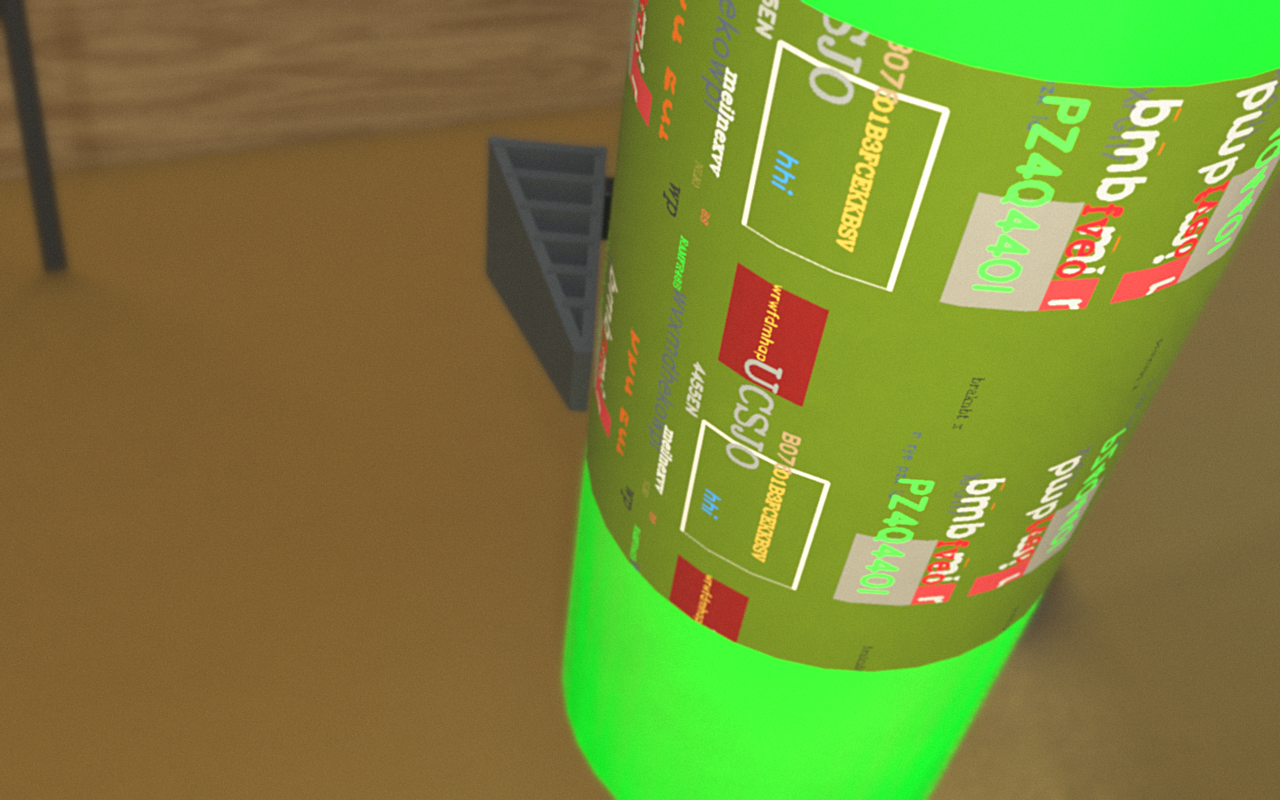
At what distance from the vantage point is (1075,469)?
20.1cm

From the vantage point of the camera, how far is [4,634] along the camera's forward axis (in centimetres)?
65.3

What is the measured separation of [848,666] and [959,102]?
11.0cm

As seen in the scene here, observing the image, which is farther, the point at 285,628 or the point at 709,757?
the point at 285,628

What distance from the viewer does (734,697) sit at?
0.797 ft

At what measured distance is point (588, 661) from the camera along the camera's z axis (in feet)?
0.91

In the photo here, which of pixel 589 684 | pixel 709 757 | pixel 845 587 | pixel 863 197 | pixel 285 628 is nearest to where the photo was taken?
pixel 863 197

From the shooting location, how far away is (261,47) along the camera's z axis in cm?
327.4

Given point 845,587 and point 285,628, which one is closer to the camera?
point 845,587

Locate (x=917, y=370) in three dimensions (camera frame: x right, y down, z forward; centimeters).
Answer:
(3.4, -0.4, 17.7)

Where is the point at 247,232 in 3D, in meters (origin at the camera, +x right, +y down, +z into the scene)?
(-0.530, -0.226, 1.924)

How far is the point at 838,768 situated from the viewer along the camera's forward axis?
0.840 ft

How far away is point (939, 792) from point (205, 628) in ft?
1.12

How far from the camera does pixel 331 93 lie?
3421mm

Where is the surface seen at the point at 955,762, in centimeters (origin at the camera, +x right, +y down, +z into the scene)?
(11.0, 12.6, 49.7)

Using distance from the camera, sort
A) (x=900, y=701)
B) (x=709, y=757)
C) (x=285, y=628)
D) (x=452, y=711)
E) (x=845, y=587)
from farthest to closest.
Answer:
(x=285, y=628) > (x=452, y=711) > (x=709, y=757) > (x=900, y=701) > (x=845, y=587)

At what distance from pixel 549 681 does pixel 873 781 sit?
0.33 m

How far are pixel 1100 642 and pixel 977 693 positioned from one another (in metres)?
0.35

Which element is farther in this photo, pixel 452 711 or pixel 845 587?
pixel 452 711

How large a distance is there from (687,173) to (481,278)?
1.32 meters

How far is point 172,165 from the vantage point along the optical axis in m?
3.00

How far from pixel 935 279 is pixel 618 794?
0.16 meters

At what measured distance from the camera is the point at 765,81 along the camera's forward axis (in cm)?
15.8
